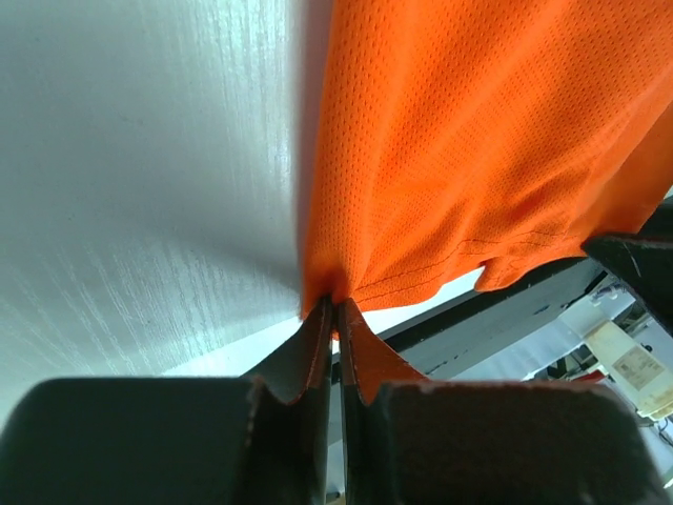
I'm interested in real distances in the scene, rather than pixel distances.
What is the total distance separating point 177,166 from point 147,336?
0.059m

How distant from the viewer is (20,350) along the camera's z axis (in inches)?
3.83

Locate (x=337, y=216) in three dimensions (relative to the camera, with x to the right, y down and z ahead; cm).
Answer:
(0.0, -1.2, 11.9)

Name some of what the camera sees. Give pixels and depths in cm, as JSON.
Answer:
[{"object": "orange cloth", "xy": [474, 146], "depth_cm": 13.5}]

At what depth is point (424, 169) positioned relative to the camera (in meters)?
0.127

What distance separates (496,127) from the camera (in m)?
0.135

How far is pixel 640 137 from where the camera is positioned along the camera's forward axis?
0.183 m

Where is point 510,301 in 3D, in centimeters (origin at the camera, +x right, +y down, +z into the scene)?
(11.9, 2.9, 28.4)

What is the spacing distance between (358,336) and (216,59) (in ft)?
0.224

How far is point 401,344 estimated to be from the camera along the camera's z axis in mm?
243

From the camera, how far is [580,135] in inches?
6.08

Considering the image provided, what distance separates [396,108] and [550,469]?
0.094 metres

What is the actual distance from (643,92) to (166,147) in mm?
160

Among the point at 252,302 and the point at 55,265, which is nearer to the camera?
the point at 55,265

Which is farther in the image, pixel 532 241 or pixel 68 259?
pixel 532 241

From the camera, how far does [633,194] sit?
8.28 inches

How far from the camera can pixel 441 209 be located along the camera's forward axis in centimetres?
15.0

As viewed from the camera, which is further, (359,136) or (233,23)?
(359,136)
